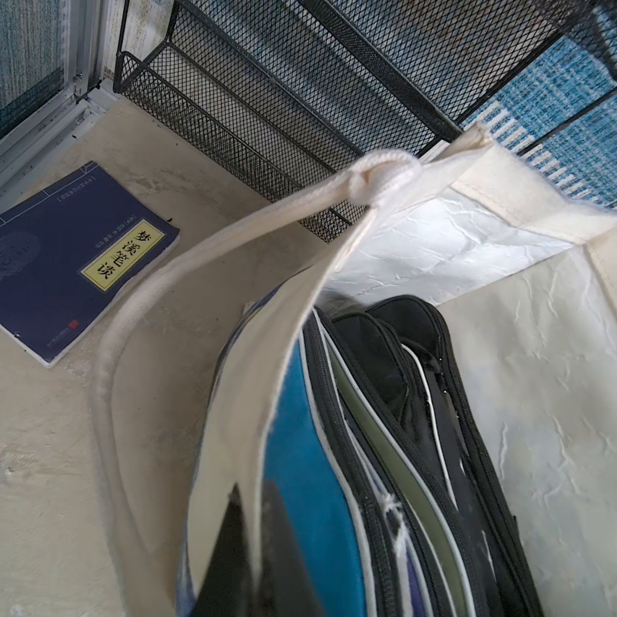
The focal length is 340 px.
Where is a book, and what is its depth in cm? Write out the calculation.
Pixel: (44, 266)
Opposite edges: (13, 207), (109, 306)
Size in the image = sqrt((109 - 13)^2 + (306 - 207)^2) = 138 px
True size ≈ 13.5 cm
Depth = focal length * true size / size in the image = 340 * 13.5 / 138 = 33.3 cm
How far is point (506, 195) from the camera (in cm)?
18.7
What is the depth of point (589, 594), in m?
0.218
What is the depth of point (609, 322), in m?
0.220
